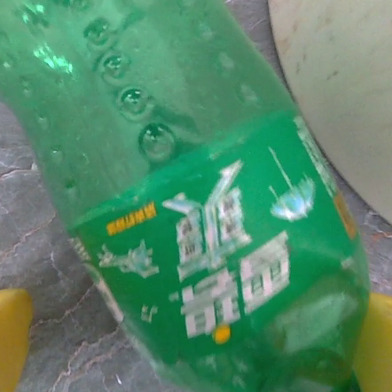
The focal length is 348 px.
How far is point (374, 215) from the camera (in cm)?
13.6
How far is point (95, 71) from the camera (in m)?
0.062
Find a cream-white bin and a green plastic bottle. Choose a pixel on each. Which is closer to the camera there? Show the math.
Cream-white bin: at (380, 82), depth ≈ 9.5 cm
Green plastic bottle: at (193, 197), depth ≈ 6.0 cm
Comparison: 6.0 < 9.5
Closer to the camera: green plastic bottle
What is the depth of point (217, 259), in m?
0.060
